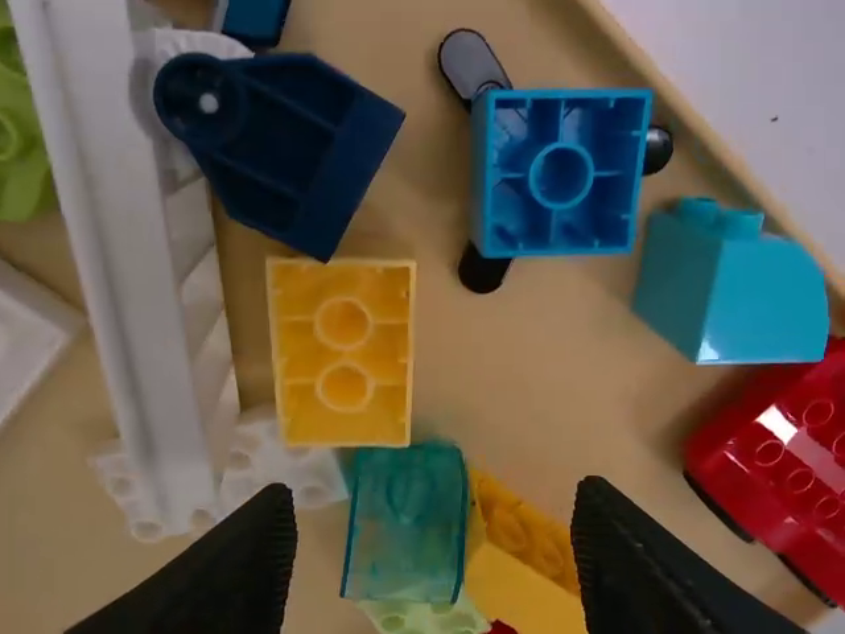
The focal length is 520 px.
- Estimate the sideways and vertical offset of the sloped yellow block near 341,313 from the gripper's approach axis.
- The in-plane displacement from the gripper axis to the sloped yellow block near 341,313 amounts to 2.2 centimetres left and 2.2 centimetres up.
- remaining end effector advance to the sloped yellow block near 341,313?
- It's 3.7 centimetres.
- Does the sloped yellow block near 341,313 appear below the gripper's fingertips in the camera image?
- No.
